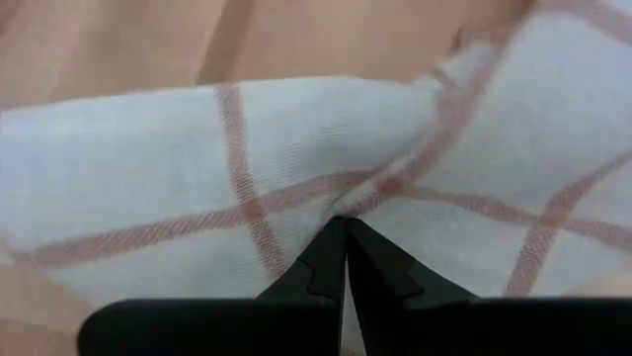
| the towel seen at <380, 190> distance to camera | 4 inches. |
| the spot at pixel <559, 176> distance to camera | 5 inches. |
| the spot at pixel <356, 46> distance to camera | 5 inches. |
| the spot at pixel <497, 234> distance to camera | 5 inches. |
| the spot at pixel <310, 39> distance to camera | 5 inches. |
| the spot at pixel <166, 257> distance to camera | 4 inches. |
